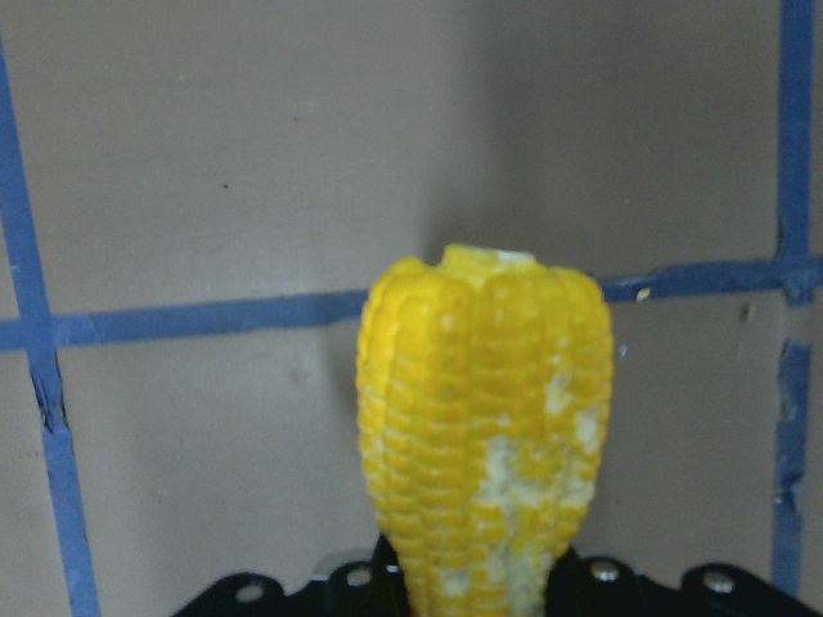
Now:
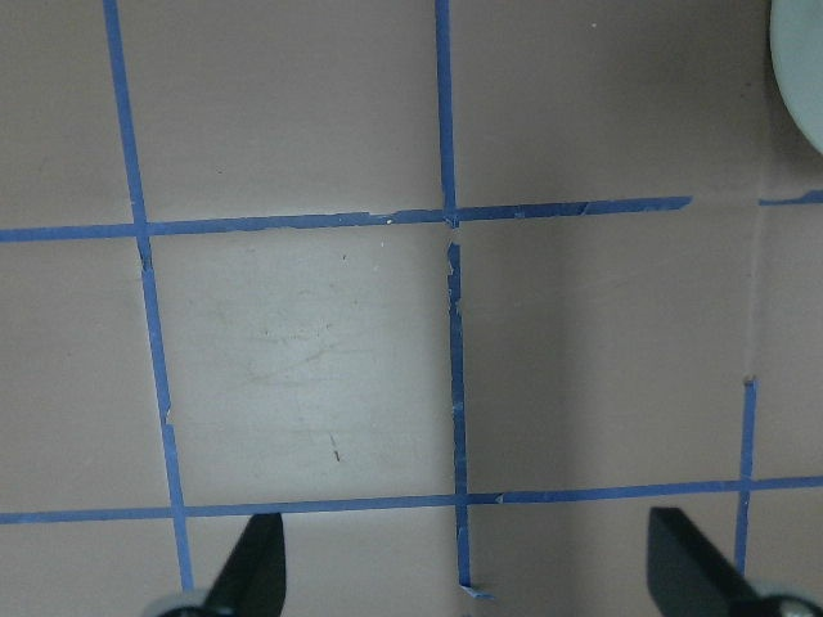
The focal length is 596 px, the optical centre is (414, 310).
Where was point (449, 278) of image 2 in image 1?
[785, 423]
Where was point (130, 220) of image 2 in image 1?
[13, 306]
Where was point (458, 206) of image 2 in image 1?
[816, 249]
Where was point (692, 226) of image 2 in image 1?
out of view
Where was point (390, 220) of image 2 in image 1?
[646, 289]
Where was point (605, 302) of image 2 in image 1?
out of view
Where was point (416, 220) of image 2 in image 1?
[709, 287]
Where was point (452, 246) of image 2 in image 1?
[795, 346]
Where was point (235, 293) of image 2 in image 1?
[267, 476]
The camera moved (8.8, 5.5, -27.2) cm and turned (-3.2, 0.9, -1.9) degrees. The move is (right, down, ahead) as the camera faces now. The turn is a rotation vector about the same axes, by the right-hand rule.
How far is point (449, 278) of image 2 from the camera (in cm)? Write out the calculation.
Match in image 1: (785, 423)
Lens distortion: small
With the camera's turn undone = (785, 423) rotated by (3.2, -0.9, 1.9) degrees = (765, 400)
Shift in x = 765 − 449 = 316 px
Pixels from centre = 765 − 414 = 351 px
Depth = (focal length × move right − pixels from centre × move ahead) ÷ shift = (596 × 8.8 − 351 × (-27.2)) ÷ 316 = (5244.8 − (-9547.2)) ÷ 316 = 14792 ÷ 316 = 46.8 cm
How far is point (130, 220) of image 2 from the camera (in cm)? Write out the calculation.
Match in image 1: (13, 306)
Lens distortion: small
With the camera's turn undone = (13, 306) rotated by (3.2, -0.9, 1.9) degrees = (-1, 259)
Shift in x = -1 − 130 = -131 px
Pixels from centre = -1 − 414 = -415 px
Depth = (focal length × move right − pixels from centre × move ahead) ÷ shift = (596 × 8.8 − (-415) × (-27.2)) ÷ (-131) = (5244.8 − 11288) ÷ (-131) = -6043.2 ÷ (-131) = 46.1 cm
